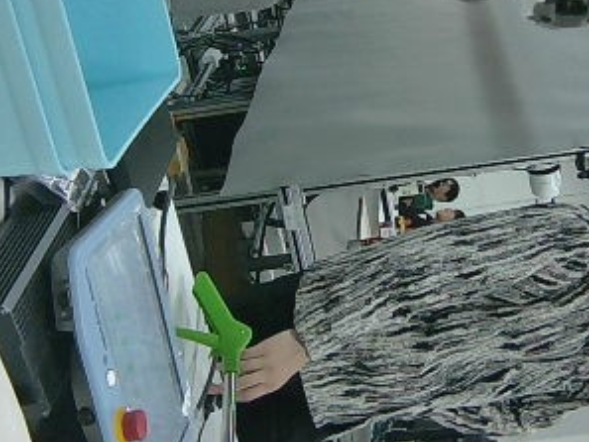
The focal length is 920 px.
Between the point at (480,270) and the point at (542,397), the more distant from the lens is the point at (542,397).
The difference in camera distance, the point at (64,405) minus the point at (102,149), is 23 cm.
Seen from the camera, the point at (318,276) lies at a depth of 167 cm.
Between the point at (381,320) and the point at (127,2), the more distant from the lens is the point at (381,320).
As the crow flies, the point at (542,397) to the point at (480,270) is 41 cm.
